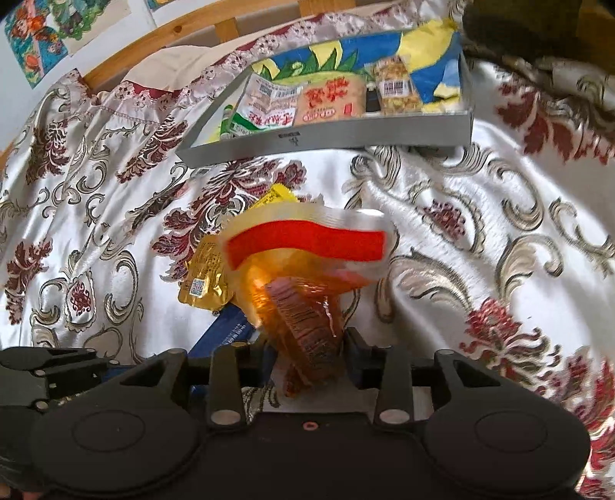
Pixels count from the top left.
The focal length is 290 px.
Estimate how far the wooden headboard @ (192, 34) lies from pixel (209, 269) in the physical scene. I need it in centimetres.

60.9 centimeters

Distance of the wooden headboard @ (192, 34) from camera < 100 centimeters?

yes

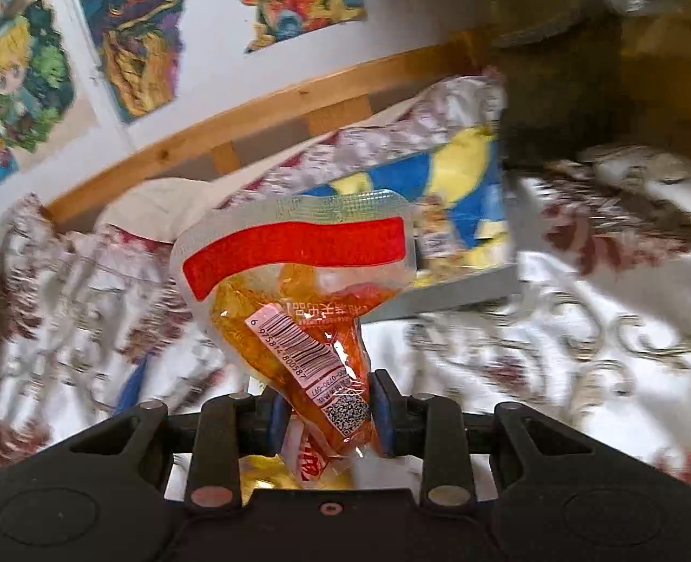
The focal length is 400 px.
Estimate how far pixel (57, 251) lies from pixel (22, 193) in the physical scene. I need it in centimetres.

30.5 centimeters

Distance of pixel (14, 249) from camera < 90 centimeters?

yes

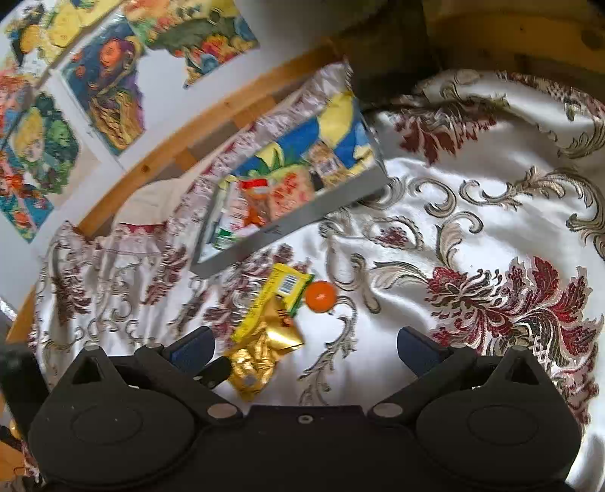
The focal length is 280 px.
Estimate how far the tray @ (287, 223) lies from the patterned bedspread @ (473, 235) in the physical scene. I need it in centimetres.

23.1 centimeters

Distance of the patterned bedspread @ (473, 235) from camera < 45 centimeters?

yes

